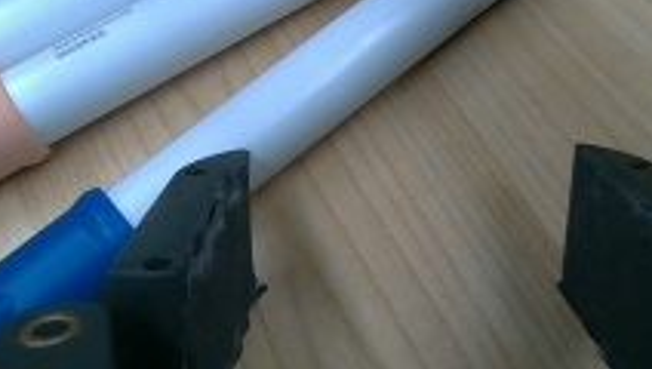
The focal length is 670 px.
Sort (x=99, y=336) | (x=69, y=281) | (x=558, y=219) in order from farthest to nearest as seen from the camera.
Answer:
(x=558, y=219) > (x=69, y=281) > (x=99, y=336)

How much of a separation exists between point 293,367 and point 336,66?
0.050 m

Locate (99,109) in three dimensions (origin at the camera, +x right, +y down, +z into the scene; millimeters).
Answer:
(-40, -13, 119)

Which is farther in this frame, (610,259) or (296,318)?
(296,318)

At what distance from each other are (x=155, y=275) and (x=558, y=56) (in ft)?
0.300

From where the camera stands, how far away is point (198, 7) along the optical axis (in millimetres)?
120

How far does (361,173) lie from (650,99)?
5.5cm

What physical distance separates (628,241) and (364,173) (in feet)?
0.172

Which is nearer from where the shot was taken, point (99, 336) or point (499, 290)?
point (99, 336)

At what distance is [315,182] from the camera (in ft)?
0.387

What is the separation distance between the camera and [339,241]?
11.3 centimetres

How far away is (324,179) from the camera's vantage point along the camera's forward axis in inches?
4.65

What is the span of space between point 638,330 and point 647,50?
7.1cm

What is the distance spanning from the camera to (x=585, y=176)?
0.275ft

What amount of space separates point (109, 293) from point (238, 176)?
26 mm

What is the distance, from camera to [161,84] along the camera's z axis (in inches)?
5.07

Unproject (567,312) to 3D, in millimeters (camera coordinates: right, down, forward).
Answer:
(38, 20, 105)

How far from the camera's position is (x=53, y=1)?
0.397 feet

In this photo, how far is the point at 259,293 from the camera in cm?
11.0

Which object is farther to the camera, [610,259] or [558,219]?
[558,219]

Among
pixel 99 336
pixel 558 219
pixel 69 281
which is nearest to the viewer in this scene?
pixel 99 336

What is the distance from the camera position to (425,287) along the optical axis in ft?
0.357

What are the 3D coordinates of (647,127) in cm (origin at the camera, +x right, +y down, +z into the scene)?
(5.8, -1.0, 11.7)
